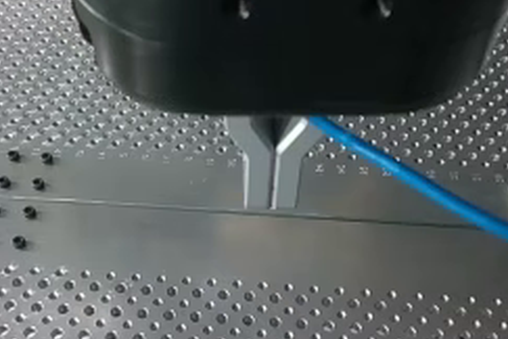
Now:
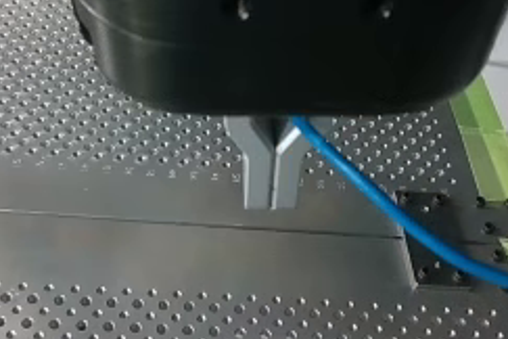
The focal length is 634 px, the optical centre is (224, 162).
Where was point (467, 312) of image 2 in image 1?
out of view
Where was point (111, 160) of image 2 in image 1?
[214, 152]
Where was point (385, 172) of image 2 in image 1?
[501, 161]
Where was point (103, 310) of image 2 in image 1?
[215, 302]
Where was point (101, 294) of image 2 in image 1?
[212, 286]
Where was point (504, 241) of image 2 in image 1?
out of view
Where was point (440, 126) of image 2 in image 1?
out of view
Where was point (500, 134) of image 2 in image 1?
out of view
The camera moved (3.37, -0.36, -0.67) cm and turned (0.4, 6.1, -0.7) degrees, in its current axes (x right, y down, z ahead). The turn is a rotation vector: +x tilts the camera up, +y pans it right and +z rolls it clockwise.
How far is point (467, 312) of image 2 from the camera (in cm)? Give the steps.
In image 1: out of view, so can't triangulate
Estimated depth ≈ 52.6 cm
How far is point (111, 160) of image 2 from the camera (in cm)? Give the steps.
In image 1: (214, 152)
Lens distortion: small
With the camera's turn undone = (214, 152) rotated by (-0.4, -6.1, 0.7) degrees = (146, 156)
Disparity in x = 146 − 111 = 35 px
Pixels from centre = 146 − 224 = -78 px
Depth = (focal length × move right − pixels from centre × move ahead) ÷ disparity = (634 × 3.37 − (-78) × (-0.67)) ÷ 35 = (2136.58 − 52.26) ÷ 35 = 2084.32 ÷ 35 = 59.6 cm
